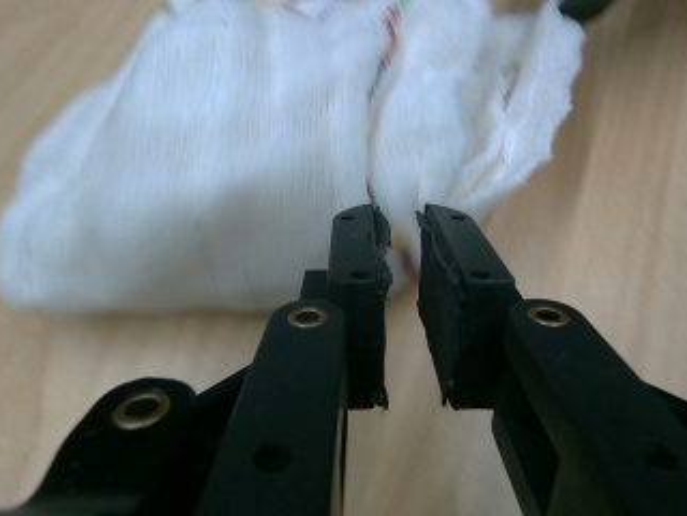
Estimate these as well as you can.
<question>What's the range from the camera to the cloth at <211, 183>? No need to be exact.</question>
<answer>Approx. 0.11 m.</answer>
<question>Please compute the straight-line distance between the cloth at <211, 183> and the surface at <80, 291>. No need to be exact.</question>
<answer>Approx. 0.04 m.</answer>
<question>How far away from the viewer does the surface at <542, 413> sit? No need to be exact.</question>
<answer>Approx. 0.06 m.</answer>
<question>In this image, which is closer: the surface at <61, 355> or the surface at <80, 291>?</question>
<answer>The surface at <80, 291>.</answer>
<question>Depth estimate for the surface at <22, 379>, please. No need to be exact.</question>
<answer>Approx. 0.14 m.</answer>
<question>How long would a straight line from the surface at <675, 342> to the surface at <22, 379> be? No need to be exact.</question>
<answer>Approx. 0.19 m.</answer>
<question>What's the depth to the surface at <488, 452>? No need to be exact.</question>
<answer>Approx. 0.12 m.</answer>
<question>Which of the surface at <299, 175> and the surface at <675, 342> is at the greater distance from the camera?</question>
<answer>The surface at <675, 342>.</answer>
